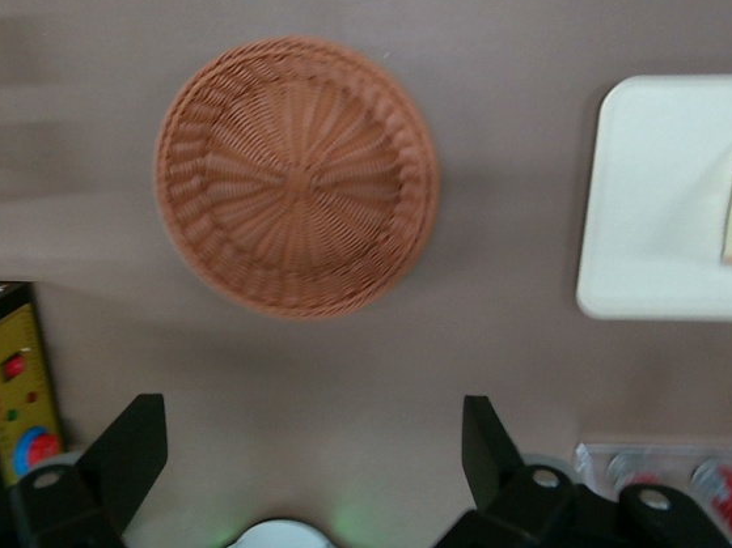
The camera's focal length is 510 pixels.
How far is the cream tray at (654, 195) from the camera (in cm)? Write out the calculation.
Physical size ~ 27.5 cm
Opposite edges: (673, 76), (673, 319)
Apparent size = 319 - 76 = 243 px
Distance = focal length * physical size / apparent size = 510 * 27.5 / 243 = 57.7 cm
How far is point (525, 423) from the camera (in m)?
0.649
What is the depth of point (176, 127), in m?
0.511
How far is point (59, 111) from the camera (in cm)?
56.8
